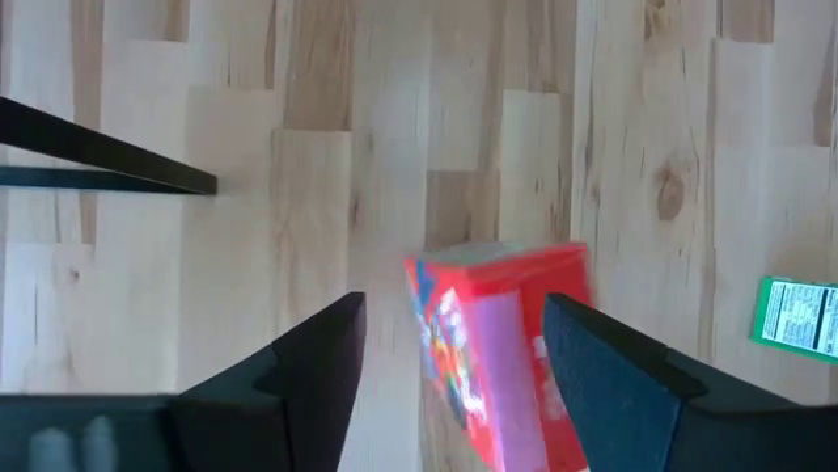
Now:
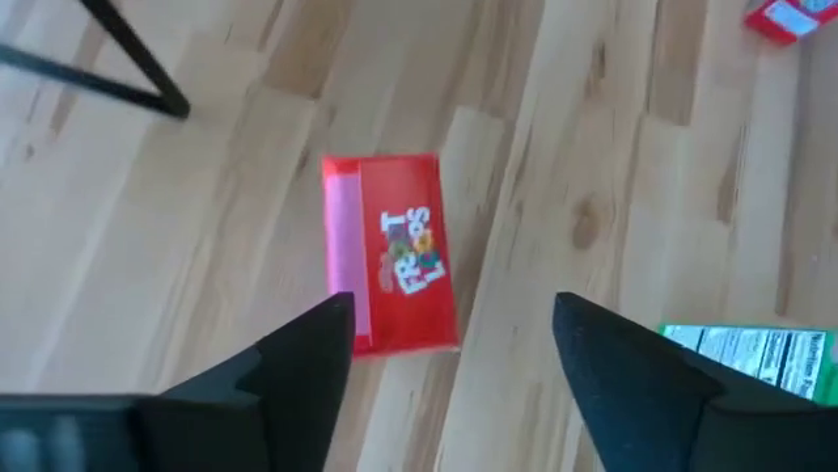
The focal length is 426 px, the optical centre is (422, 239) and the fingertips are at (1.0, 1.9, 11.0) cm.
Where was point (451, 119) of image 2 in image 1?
[501, 111]
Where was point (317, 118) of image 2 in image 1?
[356, 151]
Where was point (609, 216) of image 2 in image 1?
[693, 173]
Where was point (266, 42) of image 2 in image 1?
[274, 75]
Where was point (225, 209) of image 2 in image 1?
[290, 276]
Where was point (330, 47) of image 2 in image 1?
[345, 59]
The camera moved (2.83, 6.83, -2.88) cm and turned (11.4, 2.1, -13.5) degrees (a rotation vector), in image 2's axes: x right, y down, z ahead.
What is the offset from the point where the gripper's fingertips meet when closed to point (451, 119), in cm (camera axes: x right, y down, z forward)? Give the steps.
In image 1: (501, 111)
Lens distortion: small
Without the rotation = (501, 111) rotated by (-11.4, -2.1, 13.5) degrees = (499, 218)
Shift in y = 218 − 119 = 99 px
Pixels from centre = 218 − 239 = -21 px
Depth = (focal length × move down − pixels from centre × move ahead) / shift = (426 × 6.83 − (-21) × (-2.88)) / 99 = (2909.58 − 60.48) / 99 = 2849.1 / 99 = 28.8 cm
Right of the camera = (x − centre x) × depth / focal length = (451 − 422) × 28.8 / 426 = 2.0 cm
Down from the camera = (y − centre y) × depth / focal length = (119 − 239) × 28.8 / 426 = -8.1 cm
Offset = (right, down, depth) − fingertips = (2.0, -8.1, 28.8) − (1.0, 1.9, 11.0) = (1.0, -10.0, 17.8) cm
Between the fingers? no
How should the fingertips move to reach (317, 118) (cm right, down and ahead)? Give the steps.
In image 1: (356, 151)
Lens distortion: small
Without the rotation = (356, 151) rotated by (-11.4, -2.1, 13.5) degrees = (354, 222)
Shift in y = 222 − 118 = 104 px
Pixels from centre = 222 − 239 = -17 px
Depth = (focal length × move down − pixels from centre × move ahead) / shift = (426 × 6.83 − (-17) × (-2.88)) / 104 = (2909.58 − 48.96) / 104 = 2860.62 / 104 = 27.5 cm
Right of the camera = (x − centre x) × depth / focal length = (317 − 422) × 27.5 / 426 = -6.8 cm
Down from the camera = (y − centre y) × depth / focal length = (118 − 239) × 27.5 / 426 = -7.8 cm
Offset = (right, down, depth) − fingertips = (-6.8, -7.8, 27.5) − (1.0, 1.9, 11.0) = (-7.8, -9.7, 16.5) cm
Between the fingers? no
